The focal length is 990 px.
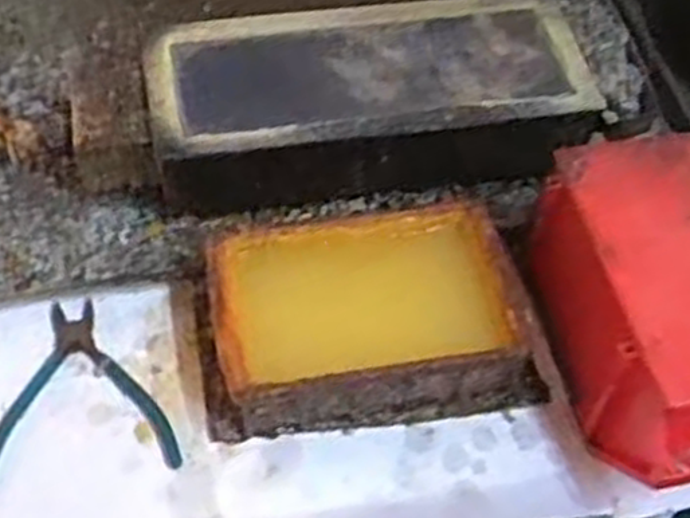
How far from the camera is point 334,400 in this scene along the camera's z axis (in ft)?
2.121

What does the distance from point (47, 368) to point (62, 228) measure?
0.122m

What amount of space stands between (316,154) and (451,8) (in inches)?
7.89

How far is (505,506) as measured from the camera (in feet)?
2.124

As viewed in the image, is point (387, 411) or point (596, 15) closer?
point (387, 411)

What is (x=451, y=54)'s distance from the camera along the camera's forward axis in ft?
2.613

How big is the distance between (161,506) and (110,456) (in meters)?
0.052

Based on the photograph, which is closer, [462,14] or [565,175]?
[565,175]

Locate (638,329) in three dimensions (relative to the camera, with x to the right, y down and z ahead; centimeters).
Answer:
(18.0, 4.3, 60.3)

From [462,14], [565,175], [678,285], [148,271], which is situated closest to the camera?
[678,285]

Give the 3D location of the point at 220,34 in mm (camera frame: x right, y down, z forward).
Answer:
(-98, -178, 787)

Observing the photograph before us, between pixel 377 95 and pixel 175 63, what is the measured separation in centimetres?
15.9

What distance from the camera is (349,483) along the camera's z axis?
65.5 cm

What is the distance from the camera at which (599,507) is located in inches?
25.66

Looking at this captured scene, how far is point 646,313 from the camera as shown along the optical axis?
60.5 centimetres

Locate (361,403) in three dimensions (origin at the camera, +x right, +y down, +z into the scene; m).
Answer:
(0.012, 0.097, 0.666)

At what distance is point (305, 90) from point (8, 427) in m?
0.326

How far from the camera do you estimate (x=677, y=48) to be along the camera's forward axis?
38.60 inches

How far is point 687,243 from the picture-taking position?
0.653 metres

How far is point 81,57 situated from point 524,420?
51.0 centimetres

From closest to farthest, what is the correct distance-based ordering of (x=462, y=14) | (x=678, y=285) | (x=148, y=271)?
(x=678, y=285) < (x=148, y=271) < (x=462, y=14)

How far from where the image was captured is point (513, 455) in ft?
2.214

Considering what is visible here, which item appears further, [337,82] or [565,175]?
[337,82]
